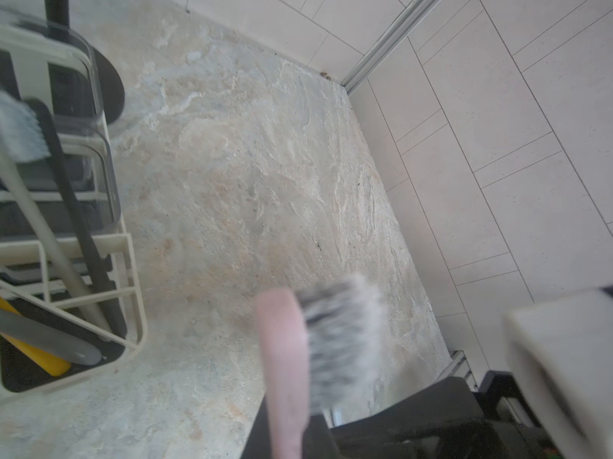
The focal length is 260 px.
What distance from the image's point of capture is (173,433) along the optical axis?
21.8cm

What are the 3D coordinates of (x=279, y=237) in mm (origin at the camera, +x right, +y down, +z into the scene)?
(-43, 13, 381)

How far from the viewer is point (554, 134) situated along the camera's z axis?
1.639 ft

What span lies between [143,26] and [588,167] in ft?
2.411

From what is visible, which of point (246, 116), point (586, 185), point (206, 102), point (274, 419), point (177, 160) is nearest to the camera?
point (274, 419)

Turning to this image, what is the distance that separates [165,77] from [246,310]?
319 millimetres

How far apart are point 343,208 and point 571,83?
0.427 metres

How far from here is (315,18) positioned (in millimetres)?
557

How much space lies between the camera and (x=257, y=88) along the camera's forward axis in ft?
1.557

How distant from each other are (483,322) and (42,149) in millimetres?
724

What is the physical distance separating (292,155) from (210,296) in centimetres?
28.3

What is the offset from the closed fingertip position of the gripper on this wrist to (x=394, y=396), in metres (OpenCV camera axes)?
(0.147, 0.199, 0.321)

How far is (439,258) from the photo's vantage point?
637mm

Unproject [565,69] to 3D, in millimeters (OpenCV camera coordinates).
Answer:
(441, -255, 485)

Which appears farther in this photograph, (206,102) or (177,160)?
(206,102)

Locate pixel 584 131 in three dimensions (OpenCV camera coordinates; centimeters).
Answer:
(46.6, -15.4, 47.4)

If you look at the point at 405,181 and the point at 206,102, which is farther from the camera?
the point at 405,181

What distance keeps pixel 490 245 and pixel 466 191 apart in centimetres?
11.9

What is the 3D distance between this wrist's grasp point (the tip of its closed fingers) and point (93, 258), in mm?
133

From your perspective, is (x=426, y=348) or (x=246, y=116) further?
(x=426, y=348)

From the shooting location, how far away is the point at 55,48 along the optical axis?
0.188 metres

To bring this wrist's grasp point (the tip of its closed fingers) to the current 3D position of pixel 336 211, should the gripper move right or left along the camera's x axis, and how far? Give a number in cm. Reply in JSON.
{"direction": "right", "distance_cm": 6.2}

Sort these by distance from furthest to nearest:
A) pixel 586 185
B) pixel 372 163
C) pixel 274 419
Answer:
1. pixel 372 163
2. pixel 586 185
3. pixel 274 419

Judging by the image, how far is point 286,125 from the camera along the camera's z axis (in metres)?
0.491

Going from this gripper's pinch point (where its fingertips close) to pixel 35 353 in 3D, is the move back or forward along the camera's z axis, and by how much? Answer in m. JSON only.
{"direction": "forward", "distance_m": 0.058}

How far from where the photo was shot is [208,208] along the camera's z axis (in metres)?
0.323

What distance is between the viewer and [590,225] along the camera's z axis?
1.551 feet
